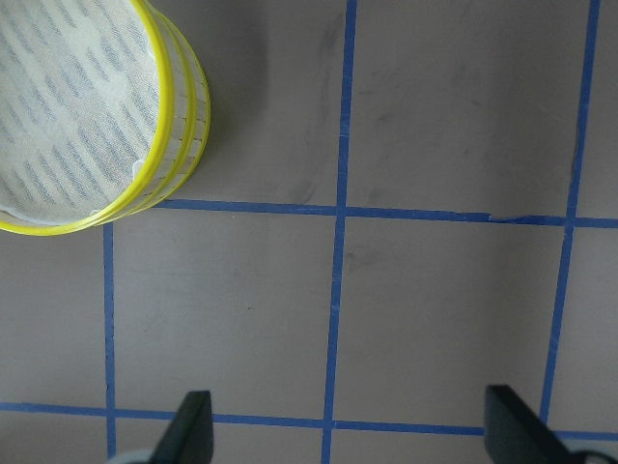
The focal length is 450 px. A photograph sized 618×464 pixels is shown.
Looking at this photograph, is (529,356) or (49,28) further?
(529,356)

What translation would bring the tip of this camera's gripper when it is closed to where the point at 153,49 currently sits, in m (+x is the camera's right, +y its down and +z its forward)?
(-0.138, -0.201, 0.190)

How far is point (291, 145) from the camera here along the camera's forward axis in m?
0.454

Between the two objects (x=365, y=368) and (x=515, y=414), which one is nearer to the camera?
(x=515, y=414)

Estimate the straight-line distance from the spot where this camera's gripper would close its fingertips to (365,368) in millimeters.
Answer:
343

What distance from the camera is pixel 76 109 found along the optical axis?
14.56 inches

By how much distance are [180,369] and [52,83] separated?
0.309 metres

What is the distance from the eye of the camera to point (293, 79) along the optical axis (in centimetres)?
44.5

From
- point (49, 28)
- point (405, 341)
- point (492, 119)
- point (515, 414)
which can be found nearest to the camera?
point (515, 414)

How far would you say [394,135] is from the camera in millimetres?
451

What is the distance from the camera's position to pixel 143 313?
483mm

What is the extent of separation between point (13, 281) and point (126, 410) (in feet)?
0.613

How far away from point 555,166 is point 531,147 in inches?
1.27

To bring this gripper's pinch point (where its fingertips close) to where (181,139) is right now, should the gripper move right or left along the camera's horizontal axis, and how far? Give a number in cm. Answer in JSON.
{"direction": "left", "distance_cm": 12.4}

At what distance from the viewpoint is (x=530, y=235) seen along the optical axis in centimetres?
46.3

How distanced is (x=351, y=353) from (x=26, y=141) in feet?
1.206

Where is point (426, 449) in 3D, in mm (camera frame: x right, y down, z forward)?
(125, 246, 499)

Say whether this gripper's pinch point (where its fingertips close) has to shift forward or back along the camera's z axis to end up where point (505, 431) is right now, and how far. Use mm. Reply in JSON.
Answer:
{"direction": "back", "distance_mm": 31}

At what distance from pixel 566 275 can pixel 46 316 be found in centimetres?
55.9

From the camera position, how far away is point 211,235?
0.469 m

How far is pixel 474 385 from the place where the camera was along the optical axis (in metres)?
0.487

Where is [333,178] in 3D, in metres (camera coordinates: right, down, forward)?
(0.019, -0.052, 0.458)

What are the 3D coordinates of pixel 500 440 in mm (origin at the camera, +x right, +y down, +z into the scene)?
(55, 63, 132)

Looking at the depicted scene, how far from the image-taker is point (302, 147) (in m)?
0.454

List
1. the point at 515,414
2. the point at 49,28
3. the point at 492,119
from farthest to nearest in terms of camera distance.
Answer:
1. the point at 492,119
2. the point at 49,28
3. the point at 515,414

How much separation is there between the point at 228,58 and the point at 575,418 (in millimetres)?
535

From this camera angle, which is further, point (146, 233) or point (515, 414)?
point (146, 233)
